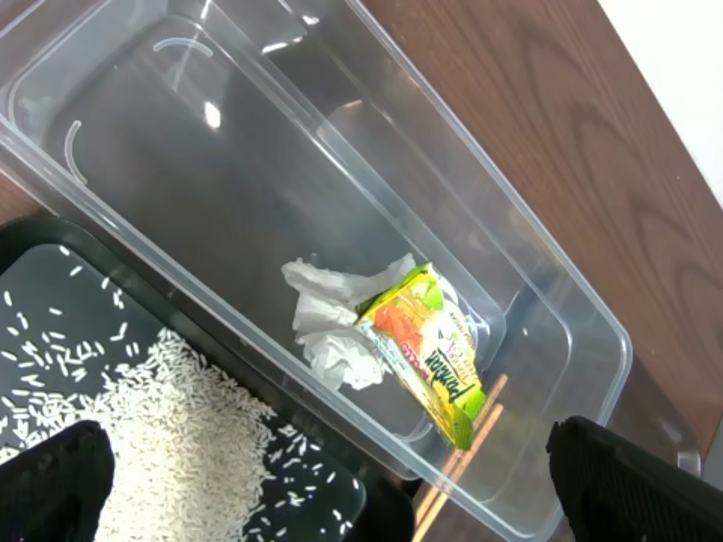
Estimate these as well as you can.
I need the actual distance from the spot at pixel column 258, row 441 to the spot at pixel column 128, row 128, not the on-screen one.
a. 27.1 cm
b. 18.6 cm
-> b
Would you say the spot at pixel column 690, row 190 is behind the spot at pixel column 128, row 128, depth-wise, from the camera's view?
a. No
b. Yes
-> b
closest to cam between the spot at pixel column 490, row 110 and the spot at pixel column 576, row 347?
a. the spot at pixel column 490, row 110
b. the spot at pixel column 576, row 347
-> b
Which is at a greater distance from the camera, the spot at pixel column 258, row 441 or the spot at pixel column 11, row 365?
a. the spot at pixel column 258, row 441
b. the spot at pixel column 11, row 365
-> a
Give me the direct distance from the spot at pixel column 11, row 365 to the spot at pixel column 490, row 110.
a. 35.0 cm
b. 20.6 cm
c. 12.1 cm
-> a
Tell me the distance between the camera and the spot at pixel column 148, row 68.
a. 24.9 cm
b. 15.6 cm
-> a
